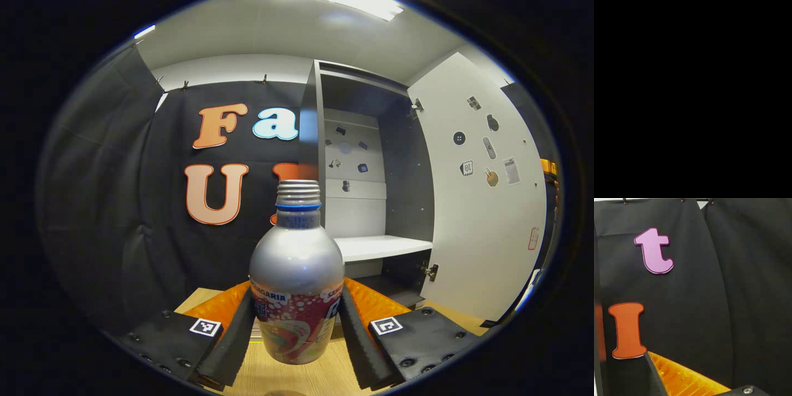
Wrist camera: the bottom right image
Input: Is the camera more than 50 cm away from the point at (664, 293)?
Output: Yes.
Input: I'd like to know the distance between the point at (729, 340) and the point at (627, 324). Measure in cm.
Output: ~49.6 cm.
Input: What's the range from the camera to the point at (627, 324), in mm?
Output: ~813 mm.
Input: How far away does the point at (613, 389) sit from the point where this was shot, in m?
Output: ~0.741 m.
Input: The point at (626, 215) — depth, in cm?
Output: ~91.4 cm.
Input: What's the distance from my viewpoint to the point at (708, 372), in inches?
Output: ~35.8 in.
